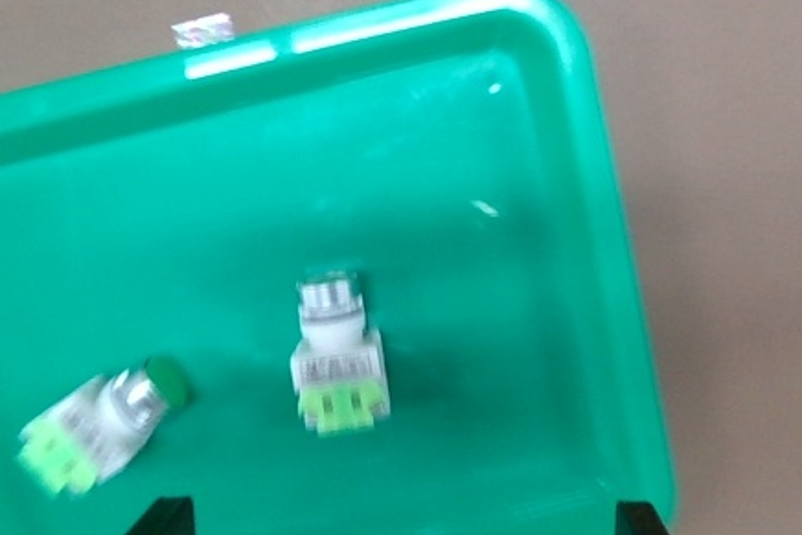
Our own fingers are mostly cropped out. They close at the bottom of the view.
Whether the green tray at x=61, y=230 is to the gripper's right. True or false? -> false
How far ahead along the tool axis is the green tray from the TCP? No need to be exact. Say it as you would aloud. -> one hundred fifty millimetres
